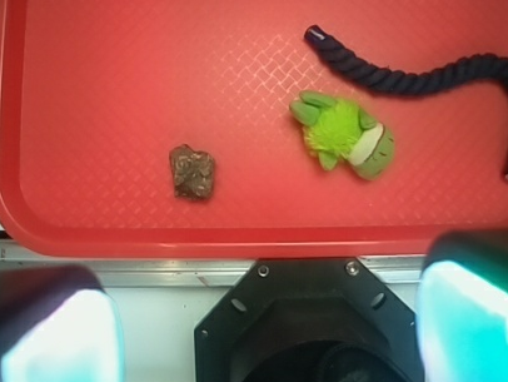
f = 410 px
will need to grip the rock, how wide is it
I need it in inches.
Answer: Approx. 1.1in.
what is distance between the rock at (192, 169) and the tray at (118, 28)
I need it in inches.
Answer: Approx. 4.7in.
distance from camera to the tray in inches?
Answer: Approx. 11.7in.
